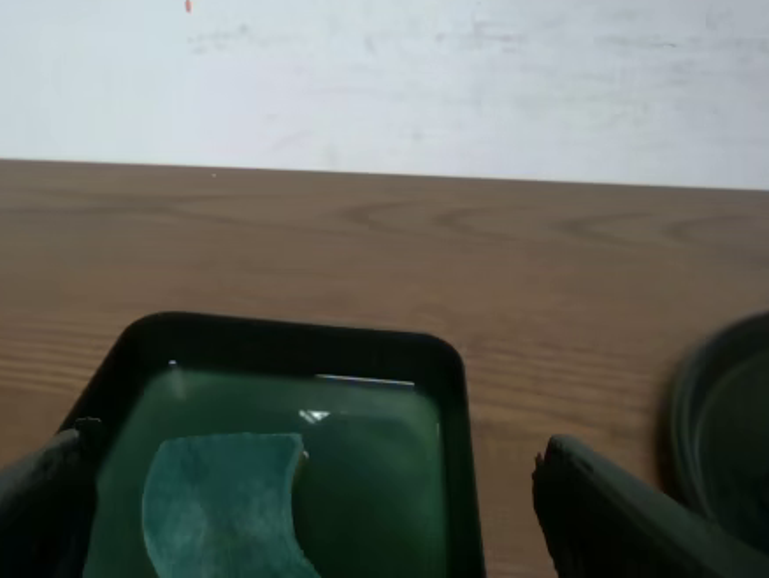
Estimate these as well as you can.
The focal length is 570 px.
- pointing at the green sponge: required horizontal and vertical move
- left by 4.1 centimeters, down by 12.2 centimeters
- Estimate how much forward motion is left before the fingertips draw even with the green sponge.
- 9.9 centimeters
